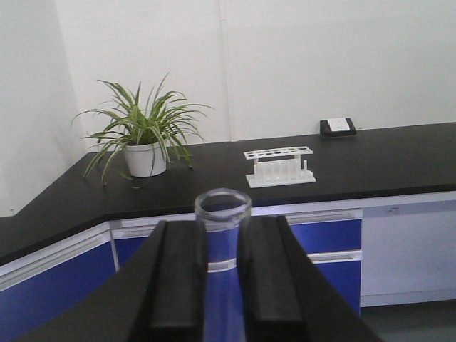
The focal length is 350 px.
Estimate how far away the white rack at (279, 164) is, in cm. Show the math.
True size: about 12.3 cm
Edge pixels: (278, 148), (281, 185)
Size in the image = sqrt((281 - 278)^2 + (185 - 148)^2) = 37 px
Depth = focal length * true size / size in the image = 350 * 12.3 / 37 = 116.4 cm
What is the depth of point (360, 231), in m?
1.107
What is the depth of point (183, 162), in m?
1.446
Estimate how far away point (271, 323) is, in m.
0.069
